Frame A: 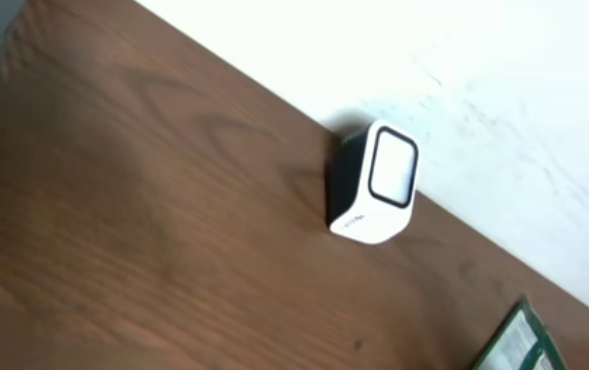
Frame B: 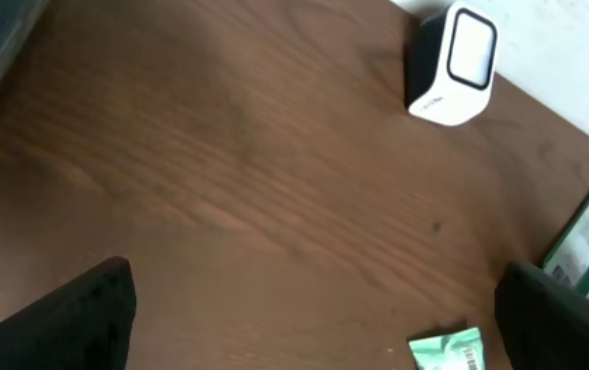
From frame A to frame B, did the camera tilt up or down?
down

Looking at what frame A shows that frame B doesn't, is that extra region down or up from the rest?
up

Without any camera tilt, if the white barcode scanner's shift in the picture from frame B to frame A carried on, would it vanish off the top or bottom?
bottom

